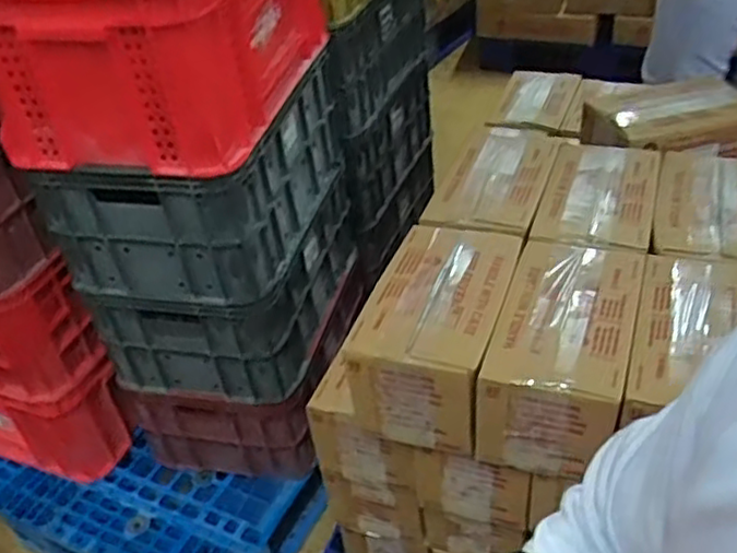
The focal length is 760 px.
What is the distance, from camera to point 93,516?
1.480 m

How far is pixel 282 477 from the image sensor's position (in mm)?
1459

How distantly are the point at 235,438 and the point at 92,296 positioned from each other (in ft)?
1.210

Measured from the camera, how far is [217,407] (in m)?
1.375

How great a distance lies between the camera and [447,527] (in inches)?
44.70

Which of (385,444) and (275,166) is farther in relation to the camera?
(275,166)

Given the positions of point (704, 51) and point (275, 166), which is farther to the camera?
point (704, 51)

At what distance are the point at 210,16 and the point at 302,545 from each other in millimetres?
1069

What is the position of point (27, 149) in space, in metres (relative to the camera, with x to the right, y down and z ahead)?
(-0.477, -0.178, 1.090)

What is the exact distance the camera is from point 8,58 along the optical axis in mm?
994

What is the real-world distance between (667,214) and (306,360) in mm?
705

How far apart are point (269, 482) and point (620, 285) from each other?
2.673 feet

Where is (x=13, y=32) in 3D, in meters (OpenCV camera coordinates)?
(-0.439, -0.302, 0.965)

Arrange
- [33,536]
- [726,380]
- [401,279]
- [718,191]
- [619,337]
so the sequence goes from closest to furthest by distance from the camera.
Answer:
[726,380], [619,337], [401,279], [718,191], [33,536]

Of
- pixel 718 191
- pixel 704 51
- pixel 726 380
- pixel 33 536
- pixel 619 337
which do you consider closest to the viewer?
pixel 726 380

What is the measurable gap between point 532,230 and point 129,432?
937mm

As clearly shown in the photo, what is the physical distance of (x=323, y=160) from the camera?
4.710 ft

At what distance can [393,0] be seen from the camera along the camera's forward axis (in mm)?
1602

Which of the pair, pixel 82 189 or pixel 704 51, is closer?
pixel 82 189

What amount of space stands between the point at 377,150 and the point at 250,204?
632mm

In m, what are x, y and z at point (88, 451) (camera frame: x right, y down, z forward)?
(-0.539, 0.339, 1.497)

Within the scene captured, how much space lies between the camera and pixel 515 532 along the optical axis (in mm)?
1074

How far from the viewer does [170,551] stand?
1412mm
